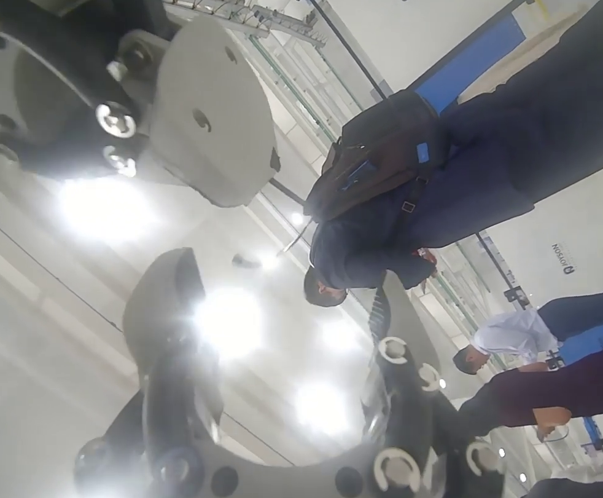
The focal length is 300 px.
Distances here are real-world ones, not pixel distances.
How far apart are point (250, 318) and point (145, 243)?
1946 mm

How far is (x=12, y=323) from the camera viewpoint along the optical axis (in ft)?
9.895

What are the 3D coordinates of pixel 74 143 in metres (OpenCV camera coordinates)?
(-0.066, -0.031, 0.083)

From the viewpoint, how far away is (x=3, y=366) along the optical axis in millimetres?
2792

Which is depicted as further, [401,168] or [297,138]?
[297,138]

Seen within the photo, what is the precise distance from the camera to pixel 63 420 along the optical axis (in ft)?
9.686

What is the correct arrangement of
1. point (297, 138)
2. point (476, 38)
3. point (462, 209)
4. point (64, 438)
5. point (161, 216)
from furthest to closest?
point (297, 138)
point (161, 216)
point (64, 438)
point (476, 38)
point (462, 209)

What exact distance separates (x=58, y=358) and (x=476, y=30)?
522.3 centimetres

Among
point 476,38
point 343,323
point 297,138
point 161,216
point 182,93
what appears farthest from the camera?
point 297,138

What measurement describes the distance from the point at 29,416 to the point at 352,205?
412.3cm

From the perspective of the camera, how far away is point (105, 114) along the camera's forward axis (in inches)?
2.60

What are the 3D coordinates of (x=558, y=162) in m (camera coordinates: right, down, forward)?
(0.551, -0.187, 0.637)

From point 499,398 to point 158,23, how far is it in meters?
2.238

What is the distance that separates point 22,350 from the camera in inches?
117.09

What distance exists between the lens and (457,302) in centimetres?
554.0

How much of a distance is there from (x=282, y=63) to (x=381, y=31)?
3.482 metres

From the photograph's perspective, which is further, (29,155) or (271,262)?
(271,262)

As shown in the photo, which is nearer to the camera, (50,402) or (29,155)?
(29,155)

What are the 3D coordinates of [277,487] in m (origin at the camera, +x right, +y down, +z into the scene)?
(-0.005, 0.049, 0.054)

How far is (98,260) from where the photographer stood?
12.533 feet

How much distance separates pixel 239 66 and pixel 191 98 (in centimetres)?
2.8

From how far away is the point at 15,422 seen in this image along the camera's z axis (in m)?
2.649

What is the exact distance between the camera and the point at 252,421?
387.9 cm
